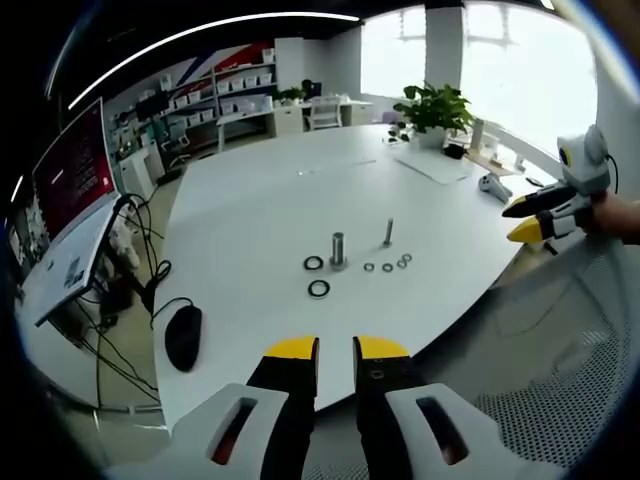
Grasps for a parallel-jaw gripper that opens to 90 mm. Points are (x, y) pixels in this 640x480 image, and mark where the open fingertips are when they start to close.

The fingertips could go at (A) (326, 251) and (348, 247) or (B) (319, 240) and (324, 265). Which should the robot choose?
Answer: A

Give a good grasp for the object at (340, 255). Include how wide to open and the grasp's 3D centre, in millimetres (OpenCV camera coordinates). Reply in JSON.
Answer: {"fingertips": [[325, 245], [351, 255]], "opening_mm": 48, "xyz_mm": [10, 13, 353]}

